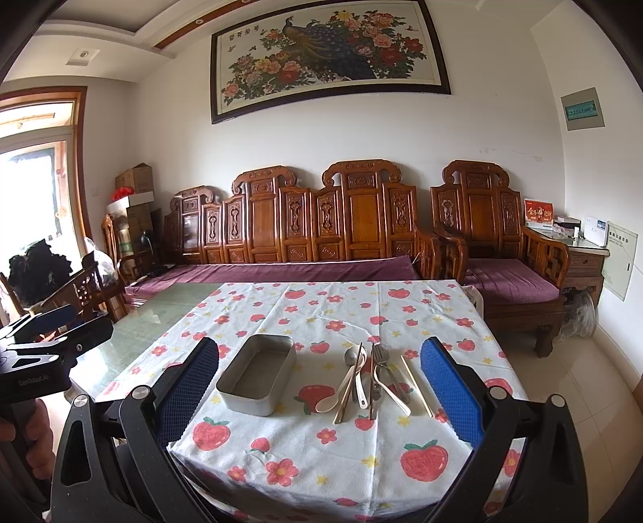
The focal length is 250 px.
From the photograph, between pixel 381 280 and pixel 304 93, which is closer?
pixel 381 280

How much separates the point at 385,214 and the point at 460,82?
3.897ft

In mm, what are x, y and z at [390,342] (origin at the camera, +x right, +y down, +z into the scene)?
(180, 184, 606)

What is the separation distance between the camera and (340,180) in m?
1.583

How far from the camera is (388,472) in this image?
0.280m

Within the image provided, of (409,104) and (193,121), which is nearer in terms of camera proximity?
(409,104)

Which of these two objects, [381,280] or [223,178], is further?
[223,178]

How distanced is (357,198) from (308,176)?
1.274 ft

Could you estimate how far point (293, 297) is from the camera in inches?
35.85

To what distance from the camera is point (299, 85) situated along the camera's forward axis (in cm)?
140.9

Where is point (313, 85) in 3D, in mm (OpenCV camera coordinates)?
(-53, -1310, 1393)

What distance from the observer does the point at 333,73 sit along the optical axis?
132.9cm

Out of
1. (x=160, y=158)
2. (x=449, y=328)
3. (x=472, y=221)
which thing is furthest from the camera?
(x=160, y=158)

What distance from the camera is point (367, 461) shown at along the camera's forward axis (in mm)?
306

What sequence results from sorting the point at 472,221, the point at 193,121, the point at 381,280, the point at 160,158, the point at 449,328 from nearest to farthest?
the point at 449,328
the point at 381,280
the point at 472,221
the point at 193,121
the point at 160,158

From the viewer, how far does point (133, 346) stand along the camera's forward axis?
2.081 feet

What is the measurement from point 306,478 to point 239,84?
2240 millimetres

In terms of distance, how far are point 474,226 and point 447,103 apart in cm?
88.6

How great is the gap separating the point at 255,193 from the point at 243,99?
79.5 centimetres

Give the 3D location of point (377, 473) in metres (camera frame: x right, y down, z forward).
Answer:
(0.087, 0.313, 0.282)

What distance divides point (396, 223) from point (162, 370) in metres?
1.476

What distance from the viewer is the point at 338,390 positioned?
1.533 feet

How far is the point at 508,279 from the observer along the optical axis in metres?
1.015
